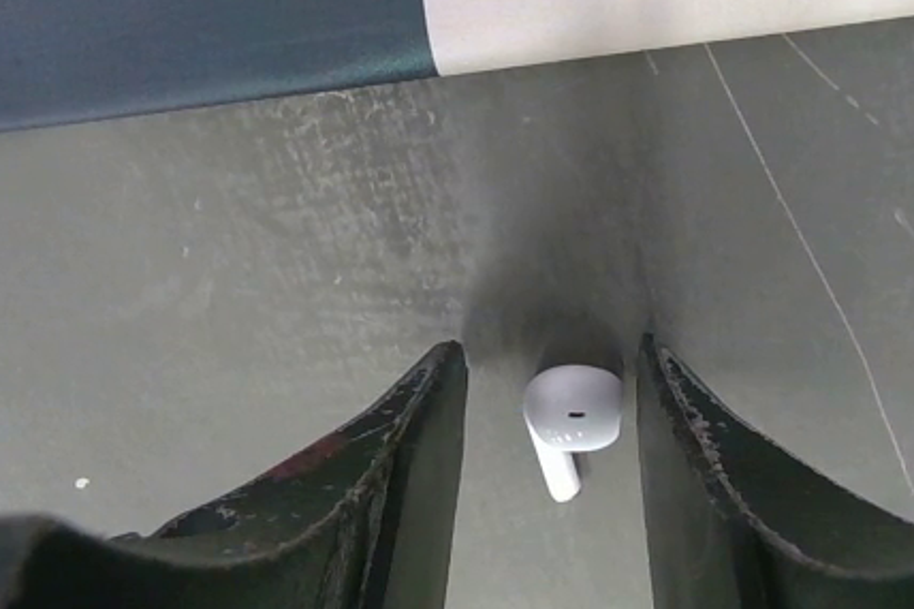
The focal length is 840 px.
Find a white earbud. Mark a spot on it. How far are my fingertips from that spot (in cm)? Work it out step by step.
Where the fingertips would meet: pixel (550, 358), depth ≈ 14.9 cm
White earbud: pixel (569, 398), depth ≈ 14.5 cm
Forward = object depth - fingertip depth = 14.5 - 14.9 = -0.4 cm
Right of the fingertips ≈ 0.3 cm
Down from the fingertips ≈ 0.6 cm
Distance = sqrt(forward^2 + right^2 + down^2) = sqrt((-0.4)^2 + 0.3^2 + 0.6^2) = 0.8 cm
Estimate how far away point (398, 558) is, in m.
0.082
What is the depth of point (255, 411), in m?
0.169
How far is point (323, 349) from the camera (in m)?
0.160
